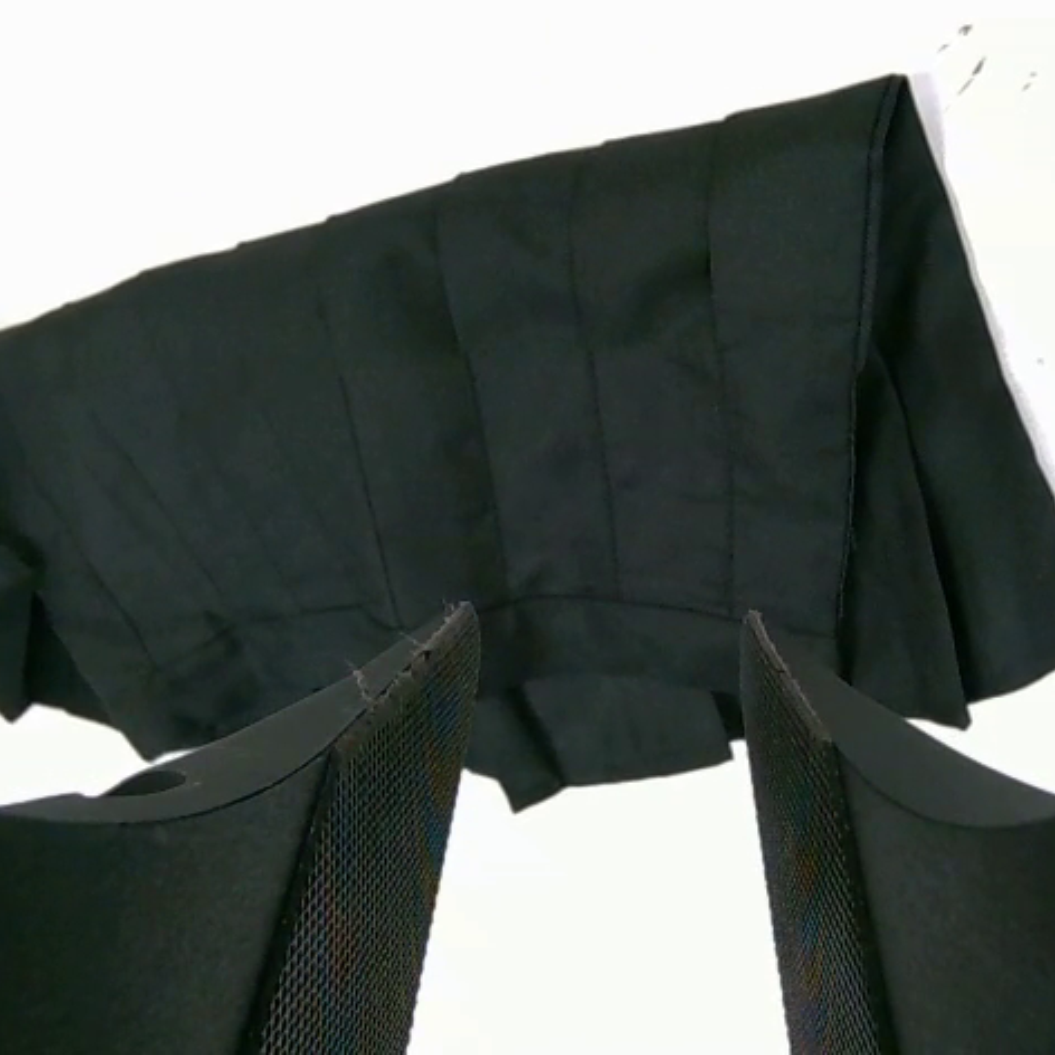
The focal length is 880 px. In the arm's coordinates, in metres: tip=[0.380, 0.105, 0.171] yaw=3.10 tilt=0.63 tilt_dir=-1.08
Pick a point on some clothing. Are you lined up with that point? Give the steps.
Clothing: pixel (629, 394)
Where the gripper would land if it went straight down: (776, 437)
Gap right in the image ≈ -0.048 m
Gap up in the image ≈ 0.010 m
Image right, in the arm's axes = (cos(yaw), sin(yaw)) = (cos(3.10), sin(3.10)) = (-0.999, 0.042)
Image up, in the arm's axes = (-sin(yaw), cos(yaw)) = (-0.042, -0.999)
Move = gap right × image right + gap up × image up = -0.048 × (-0.999, 0.042) + 0.010 × (-0.042, -0.999) = (0.048, -0.012) m
New position = tip + move = (0.380, 0.105) + (0.048, -0.012) = (0.428, 0.093) m
Distance to move = √(0.048² + (-0.012)²) = 0.049 m
Lined up (within 0.02 m)? 0.049 ≥ 0.02, so no
